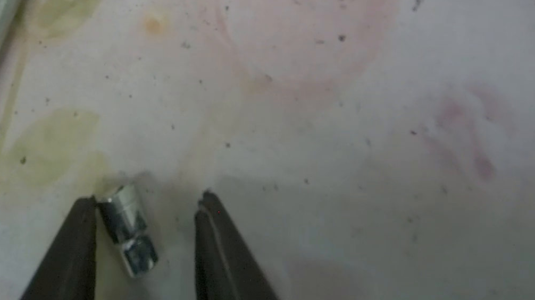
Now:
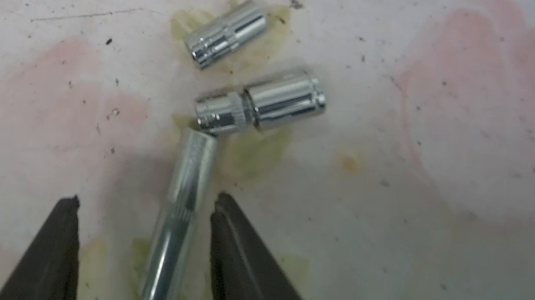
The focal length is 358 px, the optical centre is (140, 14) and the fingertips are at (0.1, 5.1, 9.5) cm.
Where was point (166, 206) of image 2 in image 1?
out of view
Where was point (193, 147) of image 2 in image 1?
out of view
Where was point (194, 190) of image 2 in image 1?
out of view
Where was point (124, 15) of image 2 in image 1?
out of view
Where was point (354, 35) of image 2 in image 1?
out of view
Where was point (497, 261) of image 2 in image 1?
[284, 123]
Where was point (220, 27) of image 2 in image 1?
out of view
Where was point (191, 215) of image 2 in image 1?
out of view
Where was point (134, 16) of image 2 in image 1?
out of view
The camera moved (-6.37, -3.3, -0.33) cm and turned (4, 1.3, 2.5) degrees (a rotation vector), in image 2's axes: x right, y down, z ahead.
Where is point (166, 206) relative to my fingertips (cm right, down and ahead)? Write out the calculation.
In image 1: out of view, so can't triangulate
Estimated depth ≈ 10.8 cm
Right of the camera ≈ 0.8 cm
Down from the camera ≈ 5.4 cm
From the fingertips = (right, down, depth) − fingertips = (0.8, 5.4, 10.8) − (0.1, 5.1, 9.5) = (0.7, 0.3, 1.3) cm
If I closed now, would that point be between the fingertips? maybe
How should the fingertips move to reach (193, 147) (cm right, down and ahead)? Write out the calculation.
In image 1: out of view, so can't triangulate
Estimated depth ≈ 11.0 cm
Right of the camera ≈ 1.6 cm
Down from the camera ≈ 3.8 cm
From the fingertips = (right, down, depth) − fingertips = (1.6, 3.8, 11.0) − (0.1, 5.1, 9.5) = (1.5, -1.3, 1.5) cm
If I closed now, would that point be between the fingertips? no
